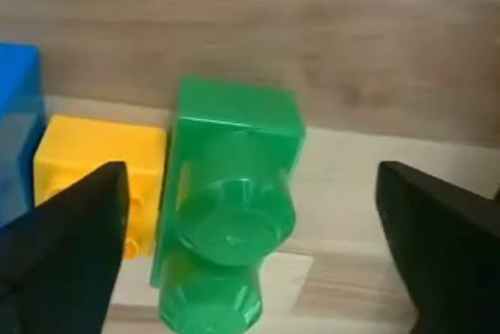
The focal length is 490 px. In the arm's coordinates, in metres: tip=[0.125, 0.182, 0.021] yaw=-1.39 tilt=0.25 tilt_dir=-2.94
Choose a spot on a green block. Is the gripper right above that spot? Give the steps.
Green block: pixel (225, 223)
Spot straight below the gripper: (260, 180)
Gap right in the picture: about -0.009 m
Gap up in the picture: about -0.008 m
Picture right, in the arm's axes = (cos(yaw), sin(yaw)) = (cos(-1.39), sin(-1.39)) = (0.180, -0.984)
Picture up, in the arm's axes = (-sin(yaw), cos(yaw)) = (0.984, 0.180)
Move = gap right * picture right + gap up * picture up = -0.009 * (0.180, -0.984) + (-0.008) * (0.984, 0.180) = (-0.009, 0.007) m
Target = tip + move = (0.125, 0.182) + (-0.009, 0.007) = (0.116, 0.189) m
Distance to move = sqrt((-0.009)^2 + 0.007^2) = 0.011 m
Lined up (within 0.02 m)? 0.011 < 0.02, so yes
